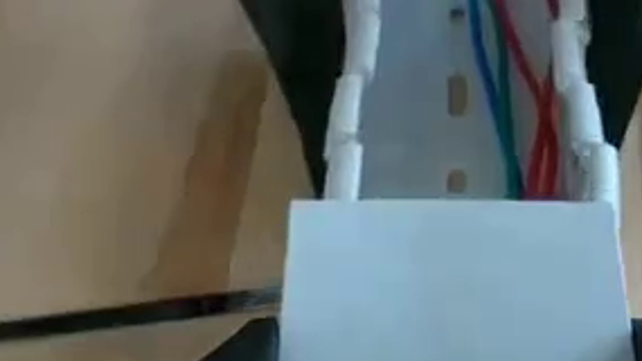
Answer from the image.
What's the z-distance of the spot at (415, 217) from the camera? Approximately 10.6 cm
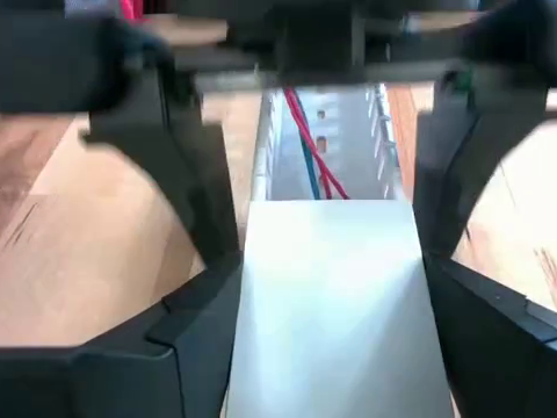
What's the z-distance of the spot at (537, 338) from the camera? Approximately 5.8 cm
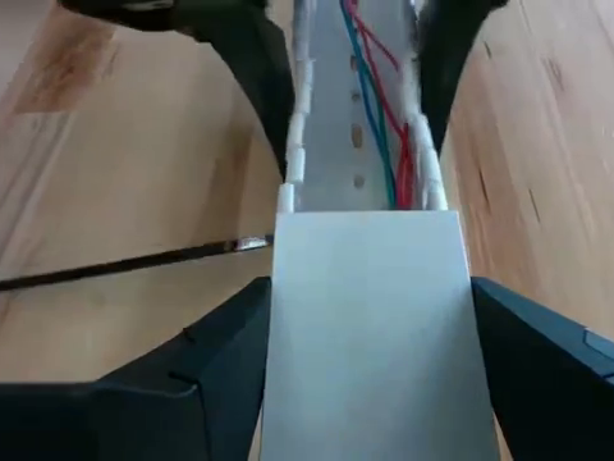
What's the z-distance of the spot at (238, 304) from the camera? Approximately 8.7 cm
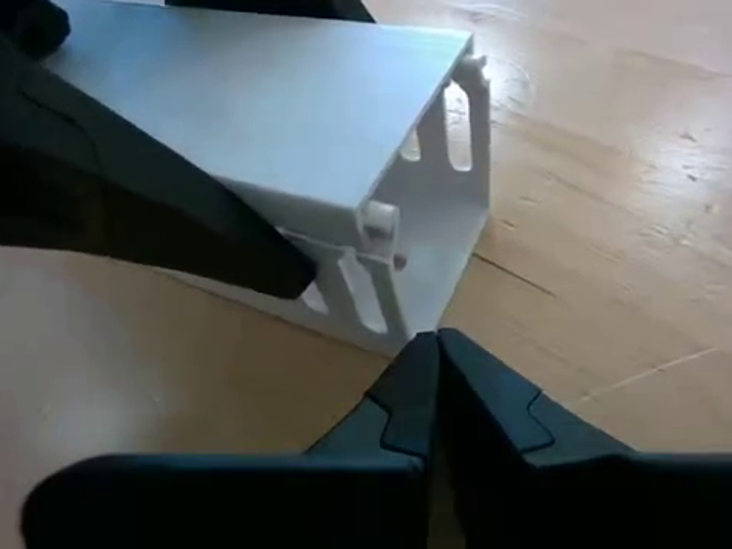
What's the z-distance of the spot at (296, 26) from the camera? Approximately 11.6 cm
